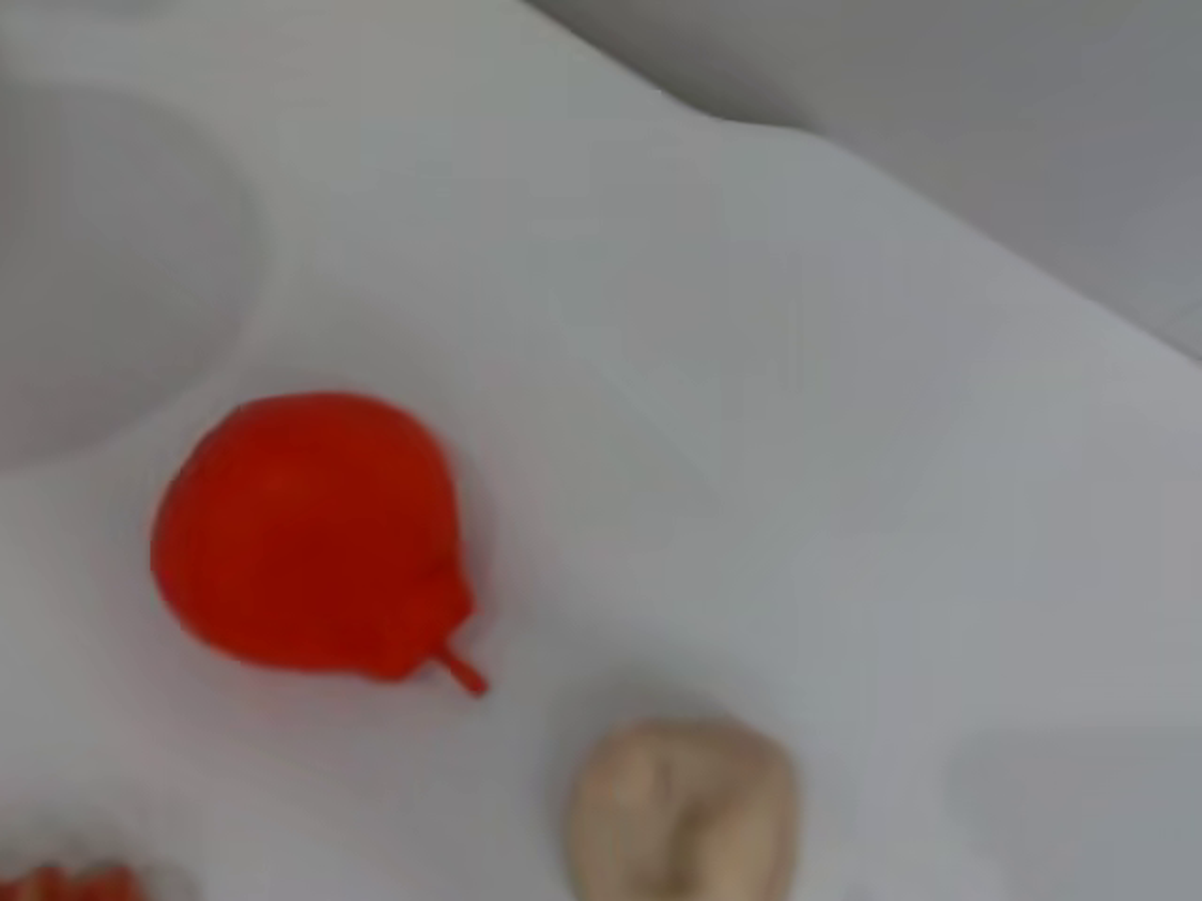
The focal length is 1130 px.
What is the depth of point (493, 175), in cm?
42.9
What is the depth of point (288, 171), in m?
0.422
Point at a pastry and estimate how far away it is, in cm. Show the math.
Position in the image: (680, 813)
Opposite edges: (568, 809), (799, 809)
Size in pixels = 799 - 568 = 231 px
Physical size ≈ 6.5 cm
Distance = focal length * physical size / size in pixels = 1130 * 6.5 / 231 = 31.8 cm
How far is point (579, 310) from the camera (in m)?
0.411
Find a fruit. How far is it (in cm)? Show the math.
Position in the image: (310, 532)
Opposite edges: (159, 509), (462, 551)
Size in pixels = sqrt((462 - 159)^2 + (551 - 509)^2) = 306 px
Physical size ≈ 8.7 cm
Distance = focal length * physical size / size in pixels = 1130 * 8.7 / 306 = 32.1 cm
